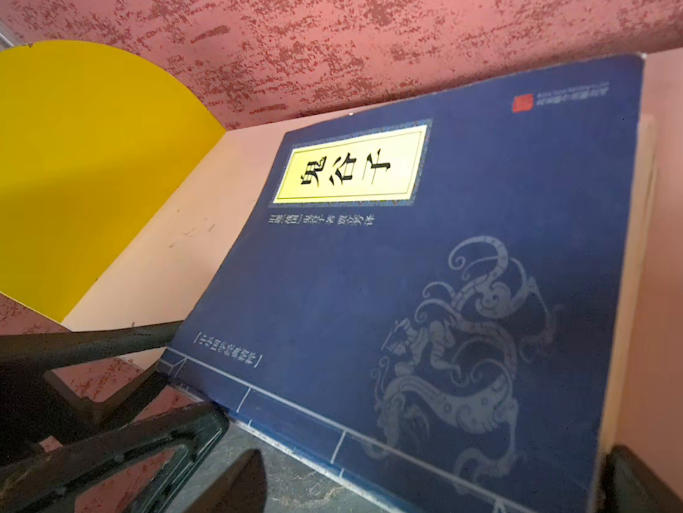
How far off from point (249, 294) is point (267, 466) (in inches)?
22.91

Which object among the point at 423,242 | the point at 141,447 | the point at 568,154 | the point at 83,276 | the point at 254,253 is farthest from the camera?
the point at 83,276

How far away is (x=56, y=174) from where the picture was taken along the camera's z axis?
1.145 feet

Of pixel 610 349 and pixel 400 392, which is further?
pixel 400 392

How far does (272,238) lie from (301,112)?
303 millimetres

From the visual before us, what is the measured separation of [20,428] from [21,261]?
170 millimetres

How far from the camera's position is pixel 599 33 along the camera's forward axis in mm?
252

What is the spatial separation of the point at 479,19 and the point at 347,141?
6.99 inches

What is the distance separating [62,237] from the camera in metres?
0.354

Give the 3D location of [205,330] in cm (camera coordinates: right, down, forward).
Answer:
(-5.8, 3.0, 20.4)

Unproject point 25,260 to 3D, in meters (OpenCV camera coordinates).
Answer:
(-0.214, 0.002, 0.342)

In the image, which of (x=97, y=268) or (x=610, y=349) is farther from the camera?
(x=97, y=268)

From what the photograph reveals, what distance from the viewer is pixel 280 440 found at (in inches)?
5.61

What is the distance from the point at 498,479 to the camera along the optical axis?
0.294 feet

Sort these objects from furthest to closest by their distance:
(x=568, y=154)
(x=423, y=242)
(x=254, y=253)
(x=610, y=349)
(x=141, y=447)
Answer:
1. (x=254, y=253)
2. (x=141, y=447)
3. (x=423, y=242)
4. (x=568, y=154)
5. (x=610, y=349)

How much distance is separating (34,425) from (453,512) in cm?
19.5

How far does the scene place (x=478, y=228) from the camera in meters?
0.125

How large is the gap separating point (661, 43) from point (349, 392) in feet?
0.971

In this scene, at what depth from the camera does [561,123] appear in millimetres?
119

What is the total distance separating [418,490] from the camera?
0.334ft

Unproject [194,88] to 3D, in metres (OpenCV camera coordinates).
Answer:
(-0.168, -0.188, 0.534)

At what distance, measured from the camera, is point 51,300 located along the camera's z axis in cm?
35.4

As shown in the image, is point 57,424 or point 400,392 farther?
point 57,424
